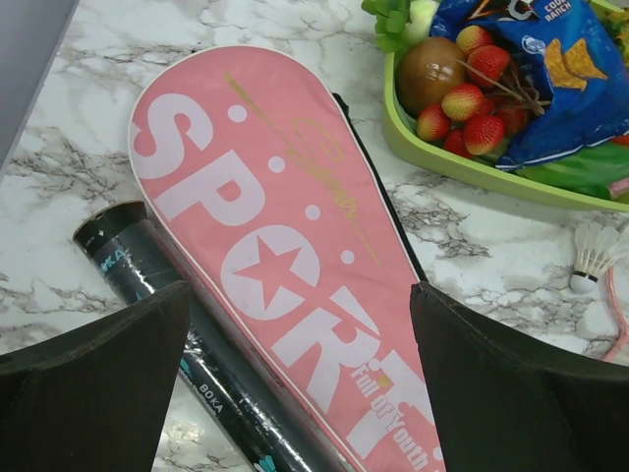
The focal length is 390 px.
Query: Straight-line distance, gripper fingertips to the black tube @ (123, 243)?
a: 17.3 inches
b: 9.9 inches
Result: b: 9.9 inches
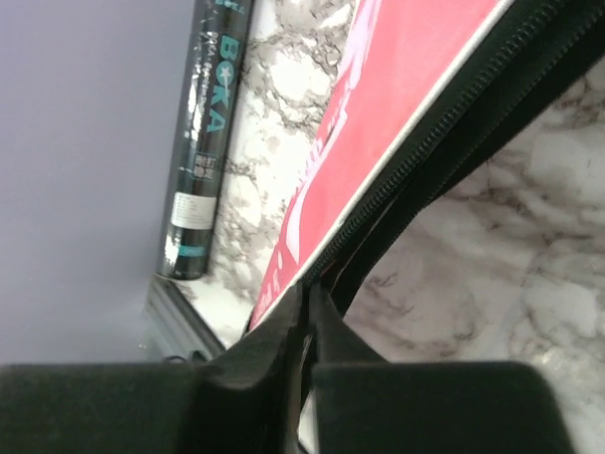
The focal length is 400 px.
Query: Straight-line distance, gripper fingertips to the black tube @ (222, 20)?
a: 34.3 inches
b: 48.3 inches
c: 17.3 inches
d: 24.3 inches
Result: c: 17.3 inches
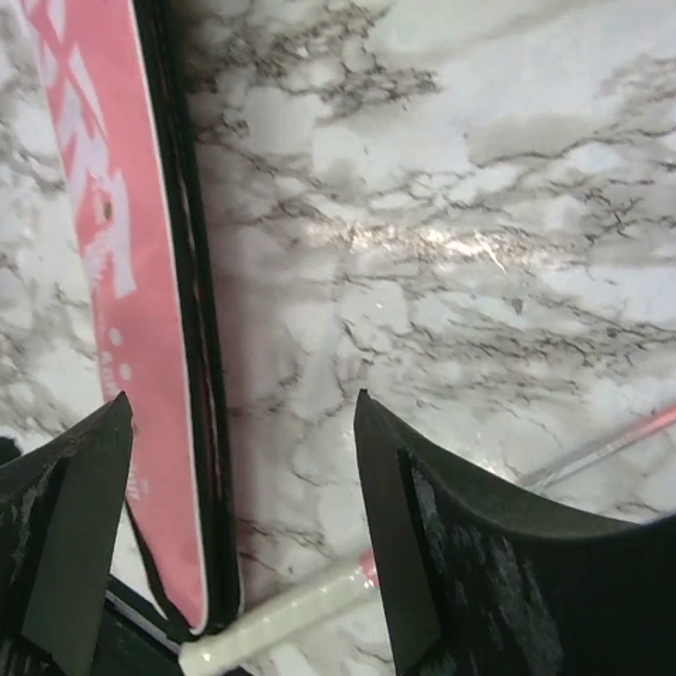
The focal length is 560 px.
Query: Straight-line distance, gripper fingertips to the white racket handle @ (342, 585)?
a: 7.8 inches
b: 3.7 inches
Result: a: 7.8 inches
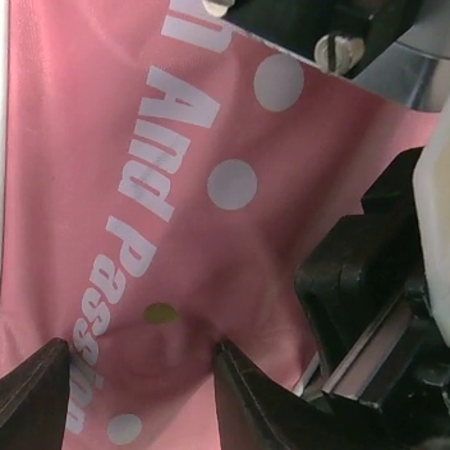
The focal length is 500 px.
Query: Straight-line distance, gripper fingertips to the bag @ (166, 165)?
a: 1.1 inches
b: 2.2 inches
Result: b: 2.2 inches
